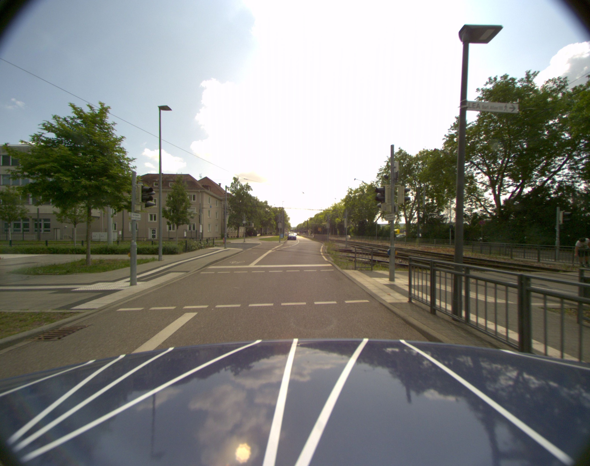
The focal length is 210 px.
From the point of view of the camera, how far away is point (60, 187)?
9.18m

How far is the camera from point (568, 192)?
1910 cm

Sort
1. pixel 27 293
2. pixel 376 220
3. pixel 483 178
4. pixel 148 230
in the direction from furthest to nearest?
pixel 376 220 > pixel 148 230 > pixel 483 178 > pixel 27 293

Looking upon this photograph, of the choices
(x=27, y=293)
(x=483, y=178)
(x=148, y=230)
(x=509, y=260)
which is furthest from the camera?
(x=148, y=230)

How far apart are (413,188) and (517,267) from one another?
49.0 meters

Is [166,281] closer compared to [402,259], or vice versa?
[166,281]

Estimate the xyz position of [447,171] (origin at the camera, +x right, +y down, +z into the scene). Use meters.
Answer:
(19.76, -8.33, 27.05)

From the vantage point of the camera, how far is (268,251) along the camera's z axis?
60.3 feet

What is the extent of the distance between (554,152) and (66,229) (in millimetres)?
73933

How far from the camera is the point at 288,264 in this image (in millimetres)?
10773

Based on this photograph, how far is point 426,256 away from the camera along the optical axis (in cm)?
1259

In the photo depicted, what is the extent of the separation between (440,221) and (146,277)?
40.9 m

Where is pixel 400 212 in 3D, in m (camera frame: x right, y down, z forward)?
(25.67, -5.62, 51.24)

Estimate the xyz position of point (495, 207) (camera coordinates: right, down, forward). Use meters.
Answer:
(26.09, -3.59, 27.06)

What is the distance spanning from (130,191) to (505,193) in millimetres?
37821

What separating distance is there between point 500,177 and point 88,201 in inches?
1659

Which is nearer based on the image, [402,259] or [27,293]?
[27,293]

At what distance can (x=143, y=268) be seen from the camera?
31.6 ft

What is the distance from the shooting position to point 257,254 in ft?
53.1

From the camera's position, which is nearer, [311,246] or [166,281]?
[166,281]

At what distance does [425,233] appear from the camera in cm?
3865

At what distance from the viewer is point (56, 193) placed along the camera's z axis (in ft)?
32.1

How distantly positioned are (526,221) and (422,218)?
15.6 metres
